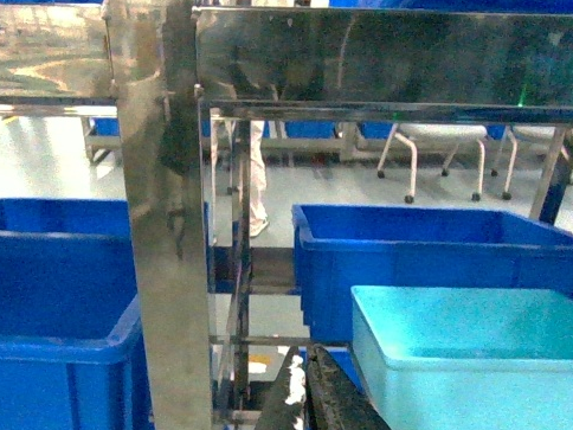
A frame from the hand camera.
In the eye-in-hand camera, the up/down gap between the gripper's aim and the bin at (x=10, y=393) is 0.23m down.
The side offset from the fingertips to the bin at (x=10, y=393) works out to 0.21m left.
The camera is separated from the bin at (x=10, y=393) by 0.40m.
